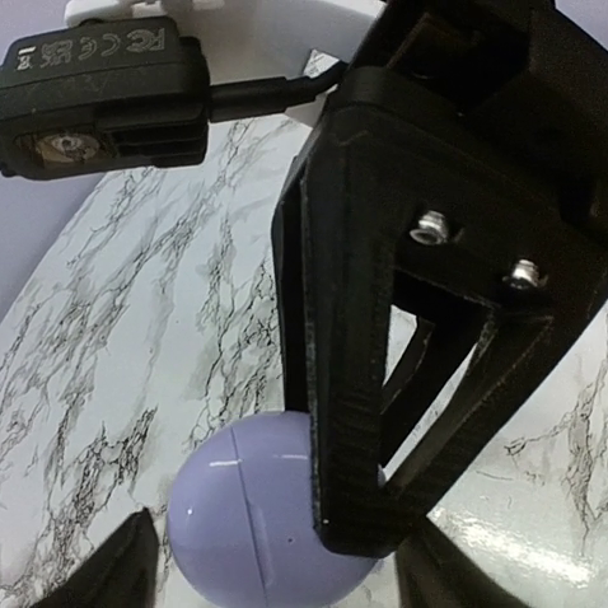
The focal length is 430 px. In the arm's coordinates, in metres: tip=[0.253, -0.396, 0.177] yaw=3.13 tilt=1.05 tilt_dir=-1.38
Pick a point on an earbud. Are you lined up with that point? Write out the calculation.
Earbud: at (246, 545)
Where the gripper would land if it went straight down: (276, 534)
Gap right in the picture ~ 0.000 m
Gap up in the picture ~ -0.004 m
Picture right, in the arm's axes = (cos(yaw), sin(yaw)) = (cos(3.13), sin(3.13)) = (-1.000, 0.012)
Picture up, in the arm's axes = (-sin(yaw), cos(yaw)) = (-0.012, -1.000)
Move = gap right * picture right + gap up * picture up = 0.000 * (-1.000, 0.012) + (-0.004) * (-0.012, -1.000) = (0.000, 0.004) m
New position = tip + move = (0.253, -0.396) + (0.000, 0.004) = (0.253, -0.392) m
Distance to move = sqrt(0.000**2 + 0.004**2) = 0.004 m
Lined up (within 0.02 m)? 0.004 < 0.02, so yes
